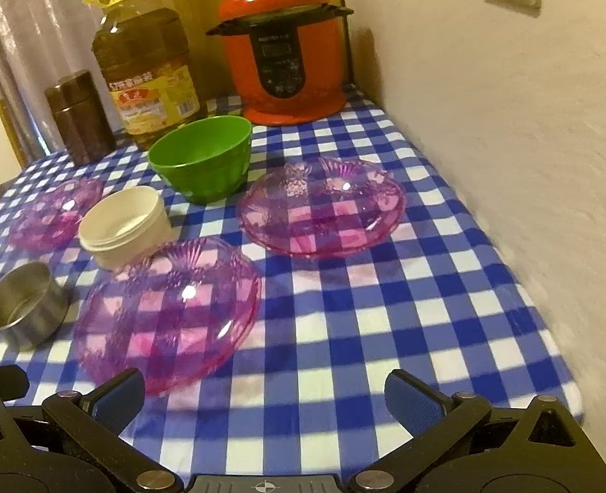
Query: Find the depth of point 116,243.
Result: approx. 39.5 cm
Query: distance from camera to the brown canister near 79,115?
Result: approx. 64.7 cm
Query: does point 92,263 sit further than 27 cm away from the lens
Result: yes
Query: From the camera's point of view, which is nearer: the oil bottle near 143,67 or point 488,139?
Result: point 488,139
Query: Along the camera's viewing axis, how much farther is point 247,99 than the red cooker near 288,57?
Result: approx. 10.5 cm
